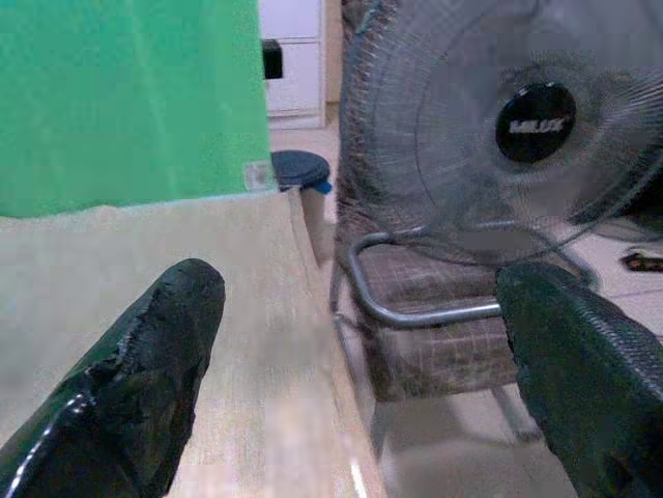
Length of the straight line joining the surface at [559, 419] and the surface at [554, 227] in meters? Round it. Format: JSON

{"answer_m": 0.57}

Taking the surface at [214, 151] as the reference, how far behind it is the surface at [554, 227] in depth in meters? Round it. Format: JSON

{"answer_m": 0.23}

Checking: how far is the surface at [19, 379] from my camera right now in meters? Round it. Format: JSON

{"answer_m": 0.23}

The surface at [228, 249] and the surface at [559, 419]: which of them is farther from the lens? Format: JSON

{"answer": "surface at [228, 249]"}

